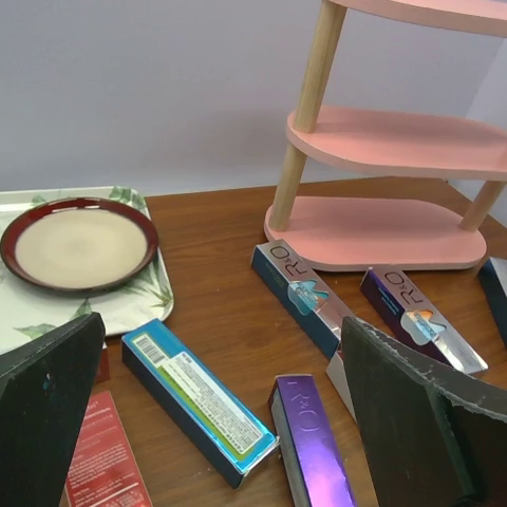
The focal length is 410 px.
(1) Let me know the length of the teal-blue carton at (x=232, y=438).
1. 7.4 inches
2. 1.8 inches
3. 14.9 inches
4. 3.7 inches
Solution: 1.
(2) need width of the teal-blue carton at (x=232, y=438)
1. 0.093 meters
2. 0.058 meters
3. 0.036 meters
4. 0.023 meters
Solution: 2.
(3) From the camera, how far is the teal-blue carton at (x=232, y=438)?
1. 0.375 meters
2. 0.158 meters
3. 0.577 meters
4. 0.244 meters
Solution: 1.
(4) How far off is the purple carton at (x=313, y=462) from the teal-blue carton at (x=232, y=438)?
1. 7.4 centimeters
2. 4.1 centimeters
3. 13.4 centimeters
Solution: 1.
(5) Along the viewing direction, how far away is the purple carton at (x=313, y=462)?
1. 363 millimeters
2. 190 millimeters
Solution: 1.
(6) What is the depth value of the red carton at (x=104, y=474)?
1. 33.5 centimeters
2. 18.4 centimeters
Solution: 1.
